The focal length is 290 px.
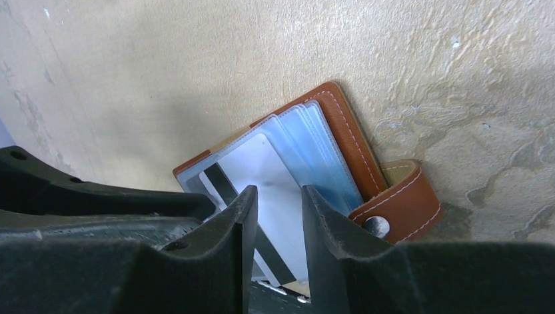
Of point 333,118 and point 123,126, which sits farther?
point 123,126

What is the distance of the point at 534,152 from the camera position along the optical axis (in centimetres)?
9.0

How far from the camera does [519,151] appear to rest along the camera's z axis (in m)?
0.092

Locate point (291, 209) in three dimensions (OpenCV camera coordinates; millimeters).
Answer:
(8, 29, 157)

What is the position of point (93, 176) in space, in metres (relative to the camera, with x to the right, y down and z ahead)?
(-0.230, 0.024, 0.363)

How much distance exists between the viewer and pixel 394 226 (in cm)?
11.1

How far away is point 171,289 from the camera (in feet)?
0.144

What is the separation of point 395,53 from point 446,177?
0.169 feet

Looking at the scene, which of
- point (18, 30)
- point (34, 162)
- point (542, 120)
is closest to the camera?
point (542, 120)

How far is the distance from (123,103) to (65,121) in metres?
0.157

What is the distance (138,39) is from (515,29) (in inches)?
7.55

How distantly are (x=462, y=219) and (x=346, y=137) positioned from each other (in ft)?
0.186

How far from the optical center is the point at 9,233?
0.112m

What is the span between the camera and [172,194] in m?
0.168

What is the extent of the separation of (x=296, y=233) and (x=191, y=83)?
0.108 metres

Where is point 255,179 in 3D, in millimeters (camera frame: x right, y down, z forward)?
(-12, 13, 163)

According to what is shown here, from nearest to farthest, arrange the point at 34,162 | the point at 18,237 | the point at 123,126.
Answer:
1. the point at 18,237
2. the point at 34,162
3. the point at 123,126

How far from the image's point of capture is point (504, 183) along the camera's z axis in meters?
0.099

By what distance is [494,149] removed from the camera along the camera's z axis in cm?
9.7

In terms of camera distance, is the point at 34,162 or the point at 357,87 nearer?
the point at 357,87

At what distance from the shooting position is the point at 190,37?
0.518 feet

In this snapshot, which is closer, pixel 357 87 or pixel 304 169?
pixel 357 87

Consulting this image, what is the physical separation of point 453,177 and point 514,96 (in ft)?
0.113
